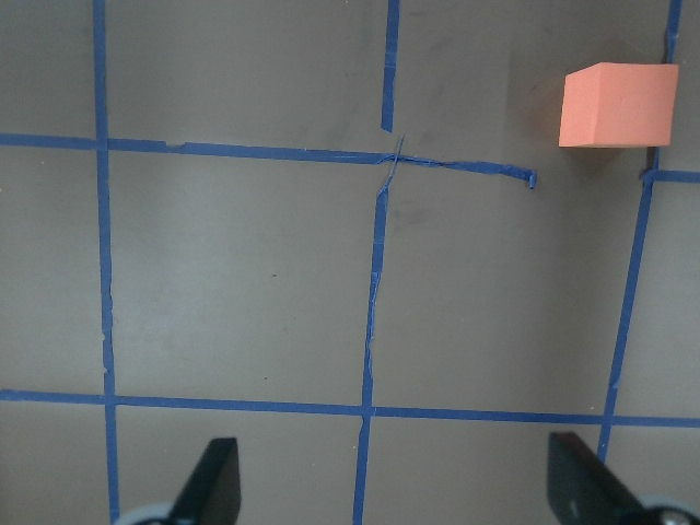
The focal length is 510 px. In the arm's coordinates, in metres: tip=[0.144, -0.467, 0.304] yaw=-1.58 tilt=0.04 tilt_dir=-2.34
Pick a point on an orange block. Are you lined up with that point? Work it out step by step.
Orange block: at (618, 104)
Going straight down, the gripper lands at: (358, 284)
Offset right in the picture: about 0.197 m
Offset up in the picture: about 0.142 m
Picture right, in the arm's axes = (cos(yaw), sin(yaw)) = (cos(-1.58), sin(-1.58)) = (-0.009, -1.000)
Picture up, in the arm's axes = (-sin(yaw), cos(yaw)) = (1.000, -0.009)
Move = offset right * picture right + offset up * picture up = 0.197 * (-0.009, -1.000) + 0.142 * (1.000, -0.009) = (0.140, -0.198) m
Target = tip + move = (0.144, -0.467) + (0.140, -0.198) = (0.284, -0.665) m
Length of the move = sqrt(0.140^2 + (-0.198)^2) = 0.242 m
Lined up (within 0.02 m)? 0.242 >= 0.02, so no
